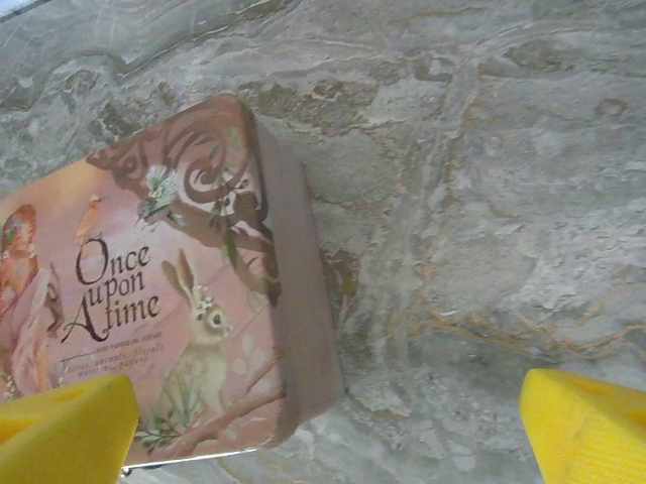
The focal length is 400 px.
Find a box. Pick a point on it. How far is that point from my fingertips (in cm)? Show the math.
Where the fingertips would meet: pixel (329, 391), depth ≈ 9.4 cm
Box: pixel (163, 262), depth ≈ 20.4 cm
Forward = object depth - fingertip depth = 20.4 - 9.4 = 11.0 cm
Right of the fingertips ≈ -8.5 cm
Down from the fingertips ≈ -2.5 cm
Distance = √(forward² + right² + down²) = √(11.0² + (-8.5)² + (-2.5)²) = 14.1 cm
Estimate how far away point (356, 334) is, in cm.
24.4
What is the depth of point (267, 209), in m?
0.198
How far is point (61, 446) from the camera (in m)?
0.069
